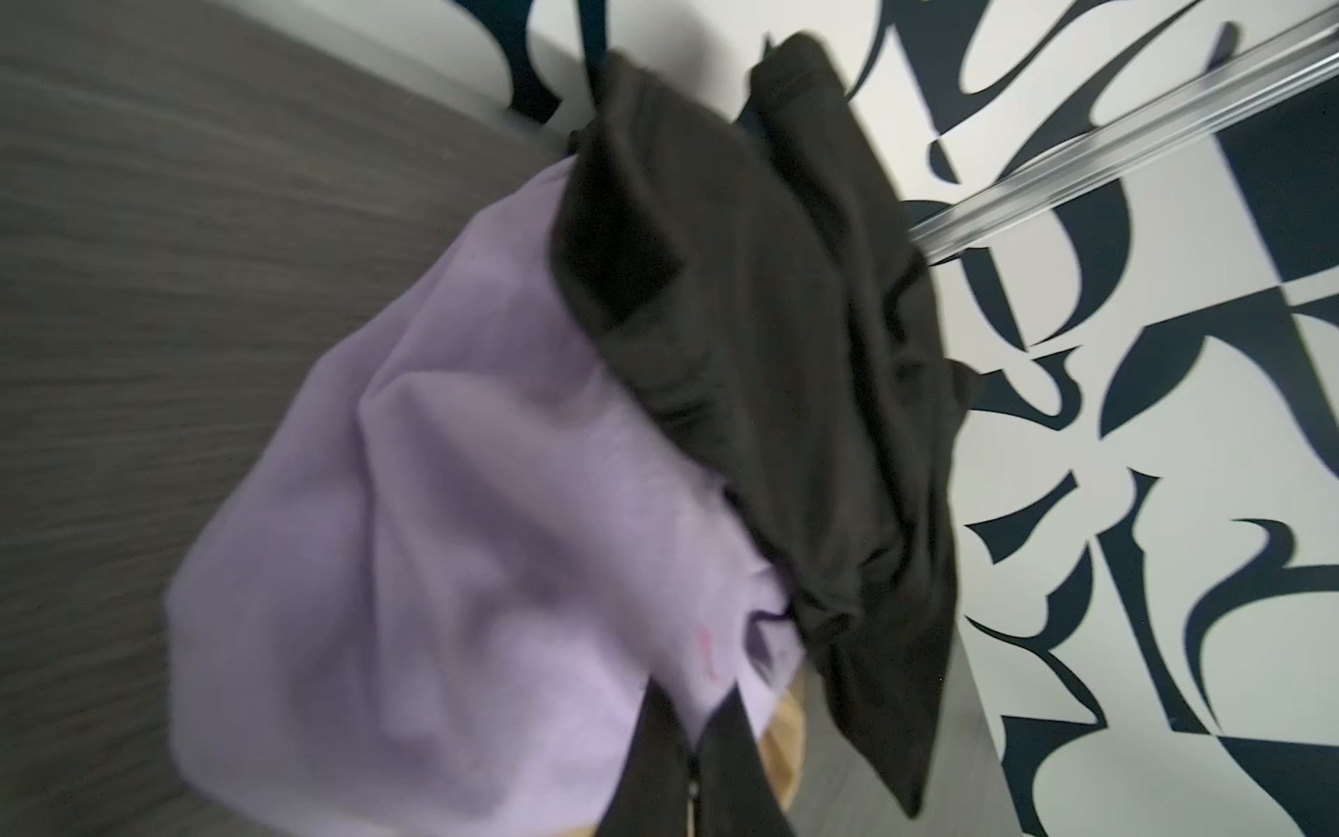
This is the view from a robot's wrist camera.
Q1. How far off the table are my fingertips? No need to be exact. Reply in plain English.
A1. The drop is 7 cm.

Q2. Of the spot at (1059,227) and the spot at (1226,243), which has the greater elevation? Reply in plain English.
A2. The spot at (1226,243) is higher.

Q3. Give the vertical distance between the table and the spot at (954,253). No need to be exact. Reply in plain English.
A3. It's 9 cm up.

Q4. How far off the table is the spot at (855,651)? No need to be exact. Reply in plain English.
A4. Its height is 4 cm.

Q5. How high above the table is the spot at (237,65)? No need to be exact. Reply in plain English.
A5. It's 0 cm up.

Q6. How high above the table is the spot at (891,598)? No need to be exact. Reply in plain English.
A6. Its height is 6 cm.

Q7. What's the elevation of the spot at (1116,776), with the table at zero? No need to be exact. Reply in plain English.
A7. Its height is 8 cm.

